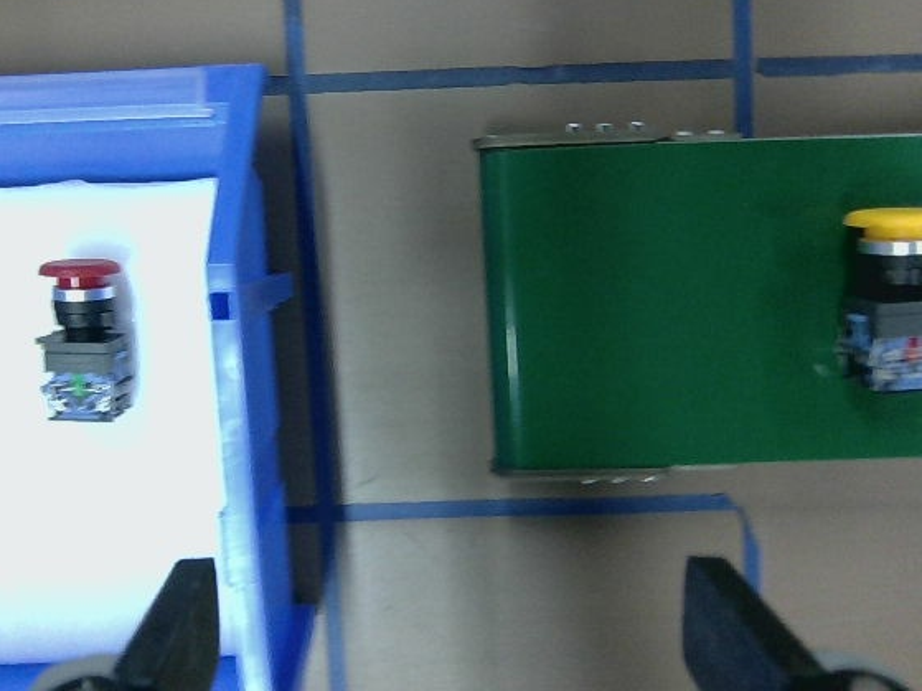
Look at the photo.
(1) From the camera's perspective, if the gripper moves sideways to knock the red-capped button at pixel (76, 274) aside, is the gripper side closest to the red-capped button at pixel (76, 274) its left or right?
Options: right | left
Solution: left
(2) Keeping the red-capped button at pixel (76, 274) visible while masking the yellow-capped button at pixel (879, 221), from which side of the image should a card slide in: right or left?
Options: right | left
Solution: right
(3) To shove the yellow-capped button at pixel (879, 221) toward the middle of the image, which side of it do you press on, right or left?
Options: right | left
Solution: right
